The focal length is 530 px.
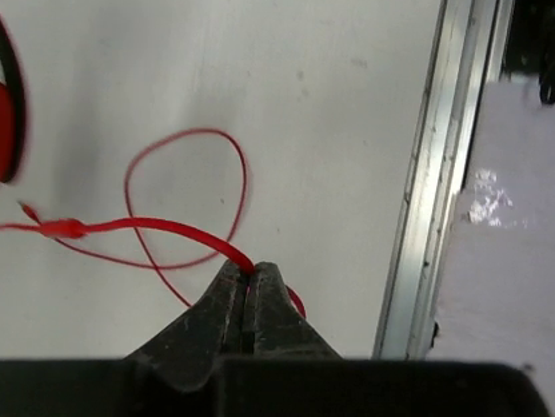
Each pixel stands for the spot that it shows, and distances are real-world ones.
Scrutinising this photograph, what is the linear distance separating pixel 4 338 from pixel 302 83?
403 millimetres

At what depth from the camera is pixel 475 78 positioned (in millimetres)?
428

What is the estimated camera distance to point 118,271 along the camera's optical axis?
20.00 inches

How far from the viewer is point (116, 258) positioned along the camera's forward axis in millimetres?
508

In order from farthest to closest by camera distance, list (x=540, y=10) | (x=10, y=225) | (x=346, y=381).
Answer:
(x=10, y=225) → (x=540, y=10) → (x=346, y=381)

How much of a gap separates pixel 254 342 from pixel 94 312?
469mm

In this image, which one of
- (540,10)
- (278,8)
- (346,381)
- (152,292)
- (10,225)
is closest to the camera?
(346,381)

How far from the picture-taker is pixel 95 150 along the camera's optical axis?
1.685ft

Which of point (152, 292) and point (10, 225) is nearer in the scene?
point (152, 292)

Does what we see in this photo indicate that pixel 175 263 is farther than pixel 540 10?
Yes

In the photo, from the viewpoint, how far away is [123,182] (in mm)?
506

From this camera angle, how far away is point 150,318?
0.50m

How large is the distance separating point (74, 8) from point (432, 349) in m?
0.47

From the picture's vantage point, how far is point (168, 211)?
1.620 feet

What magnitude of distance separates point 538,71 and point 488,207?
0.11 meters

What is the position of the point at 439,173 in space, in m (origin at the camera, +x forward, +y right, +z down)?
(0.434, 0.134, -0.029)

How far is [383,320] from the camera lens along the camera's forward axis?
0.45 metres

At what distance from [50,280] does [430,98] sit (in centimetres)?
40.4

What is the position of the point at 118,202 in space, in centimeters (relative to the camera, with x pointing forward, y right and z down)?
(50.8, -15.5, -0.6)

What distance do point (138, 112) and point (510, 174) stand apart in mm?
336

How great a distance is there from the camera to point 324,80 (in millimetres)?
456

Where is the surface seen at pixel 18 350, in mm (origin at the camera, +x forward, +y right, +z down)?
(538, -270, 148)

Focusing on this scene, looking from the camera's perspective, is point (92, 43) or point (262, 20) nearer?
point (262, 20)
